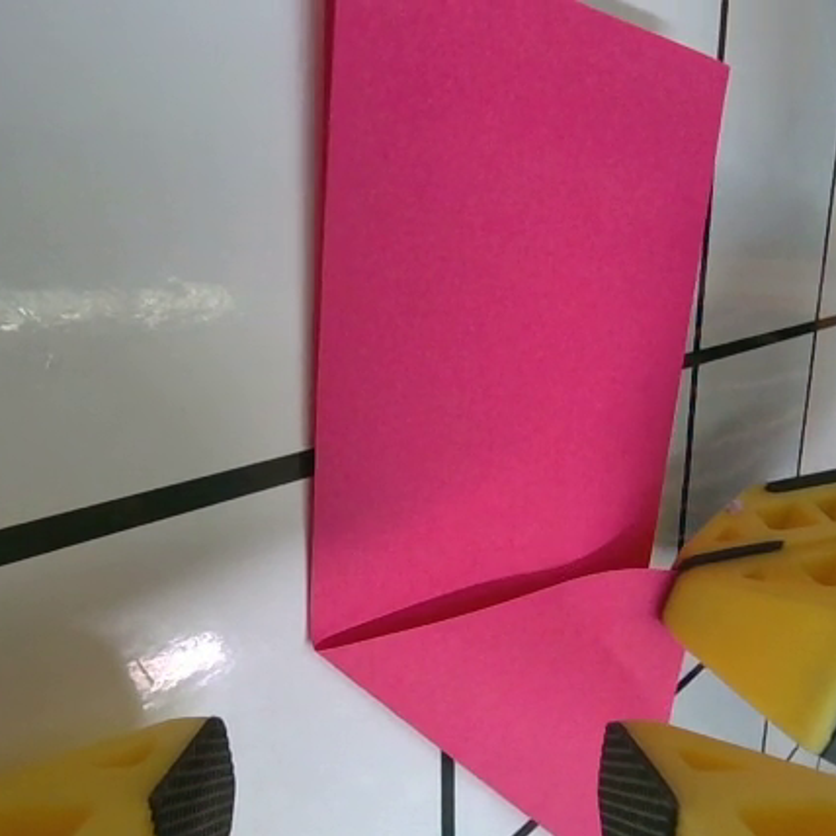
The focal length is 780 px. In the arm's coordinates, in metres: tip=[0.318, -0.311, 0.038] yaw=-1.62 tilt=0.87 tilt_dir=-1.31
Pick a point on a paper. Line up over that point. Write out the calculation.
Paper: pixel (522, 145)
Where the gripper would land: (270, 680)
Offset right in the image: about 0.052 m
Offset up in the image: about 0.079 m
Image right, in the arm's axes = (cos(yaw), sin(yaw)) = (cos(-1.62), sin(-1.62)) = (-0.049, -0.999)
Image up, in the arm's axes = (-sin(yaw), cos(yaw)) = (0.999, -0.049)
Move = offset right * image right + offset up * image up = 0.052 * (-0.049, -0.999) + 0.079 * (0.999, -0.049) = (0.076, -0.056) m
Target = tip + move = (0.318, -0.311) + (0.076, -0.056) = (0.394, -0.367) m
Distance to move = sqrt(0.076^2 + (-0.056)^2) = 0.094 m
Lined up to begin with (within 0.02 m)? 0.094 >= 0.02, so no
